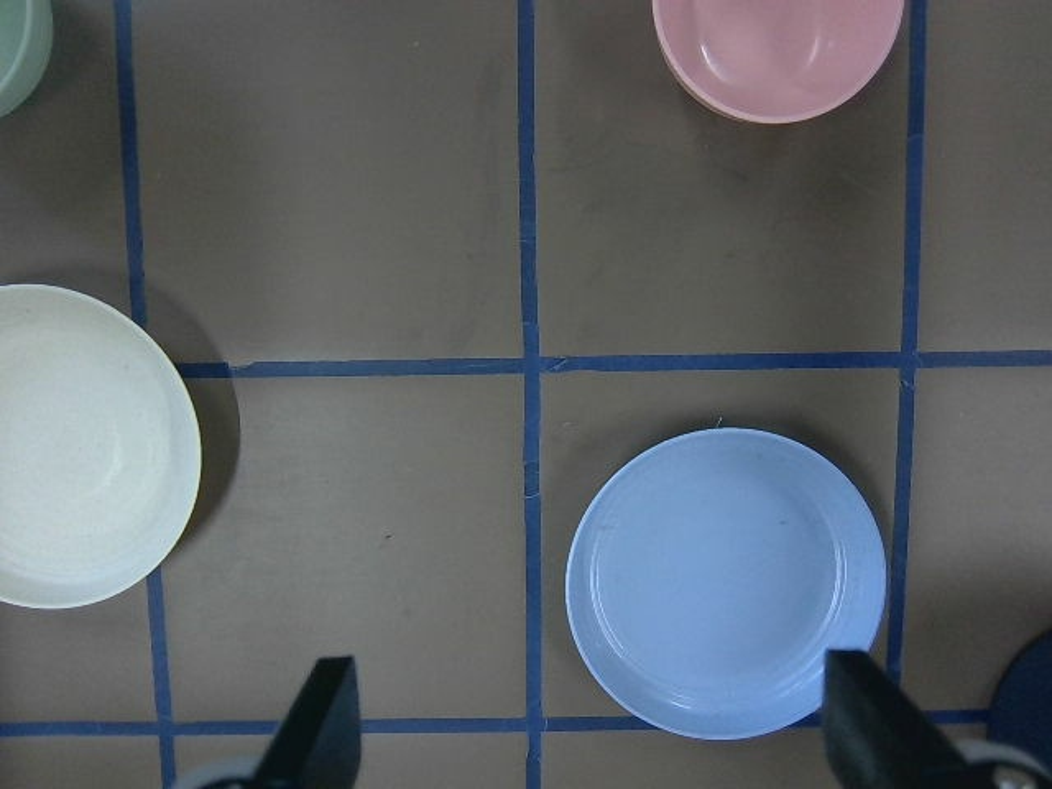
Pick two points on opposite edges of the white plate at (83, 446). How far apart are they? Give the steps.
Actual size ≈ 18.7 cm
Opposite edges: (101, 301), (101, 600)
Size in the image = 600 − 301 = 299 px
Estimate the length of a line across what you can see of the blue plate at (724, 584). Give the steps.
Actual size ≈ 20.3 cm
Opposite edges: (618, 704), (829, 460)
Size in the image = √((829 − 618)² + (704 − 460)²) = 323 px
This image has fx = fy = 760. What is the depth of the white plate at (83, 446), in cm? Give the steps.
Distance from the camera = focal length × actual size ÷ size in the image = 760 × 18.7 ÷ 299 = 47.5 cm
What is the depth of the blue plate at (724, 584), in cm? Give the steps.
Distance from the camera = focal length × actual size ÷ size in the image = 760 × 20.3 ÷ 323 = 47.8 cm
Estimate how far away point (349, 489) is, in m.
0.490
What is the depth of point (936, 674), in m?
0.505
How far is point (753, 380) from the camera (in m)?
0.484
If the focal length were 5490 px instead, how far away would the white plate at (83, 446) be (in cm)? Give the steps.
Distance from the camera = focal length × actual size ÷ size in the image = 5490 × 18.7 ÷ 299 = 343.4 cm
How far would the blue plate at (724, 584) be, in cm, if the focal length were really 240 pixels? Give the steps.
Distance from the camera = focal length × actual size ÷ size in the image = 240 × 20.3 ÷ 323 = 15.1 cm
